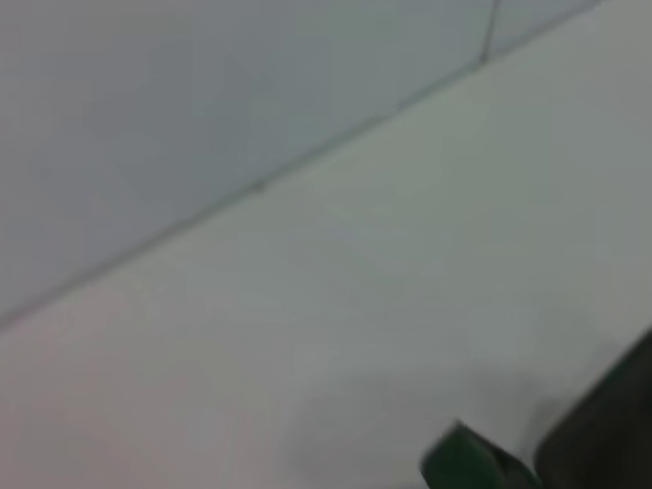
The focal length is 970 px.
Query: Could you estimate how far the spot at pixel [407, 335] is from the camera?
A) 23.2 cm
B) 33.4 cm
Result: B
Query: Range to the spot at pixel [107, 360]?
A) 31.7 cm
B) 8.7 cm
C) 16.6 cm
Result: A
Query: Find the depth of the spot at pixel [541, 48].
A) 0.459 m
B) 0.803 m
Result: A
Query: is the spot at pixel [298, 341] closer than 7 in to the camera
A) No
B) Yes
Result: A
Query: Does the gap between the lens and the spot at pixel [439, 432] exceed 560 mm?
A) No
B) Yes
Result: A
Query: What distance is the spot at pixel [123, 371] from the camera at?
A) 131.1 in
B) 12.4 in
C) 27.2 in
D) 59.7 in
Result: B
